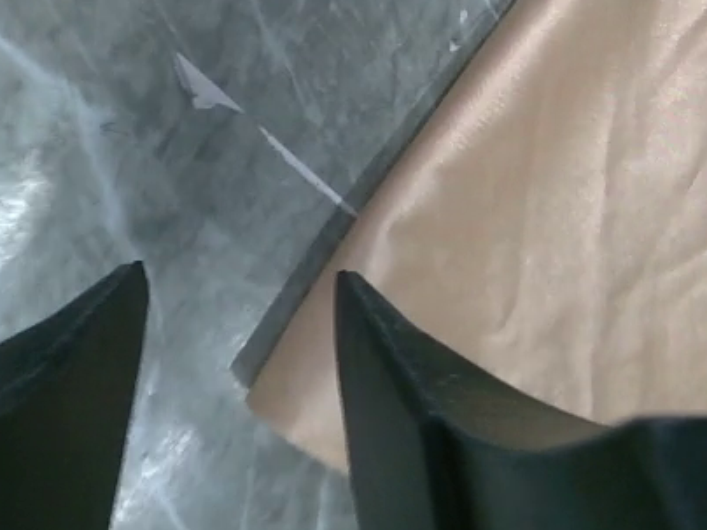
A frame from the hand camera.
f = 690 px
**Which side of the fingers is the shiny peach-orange satin napkin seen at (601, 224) on, and how far over in centimeters? Roughly is fine.**
13 cm right.

**After going 5 cm forward, am I still short of the shiny peach-orange satin napkin? Write 1 for yes and 0 for no.**
1

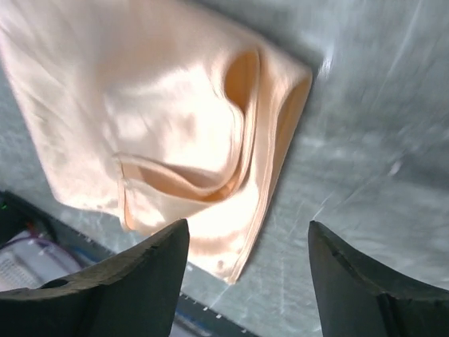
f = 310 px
**Which side of the fingers is the shiny peach-orange satin napkin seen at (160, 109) on, and how far over in centimeters? Roughly is fine.**
6 cm left.

**After going 4.6 cm forward, am I still short of the shiny peach-orange satin napkin? Write 1 for yes and 0 for no.**
1

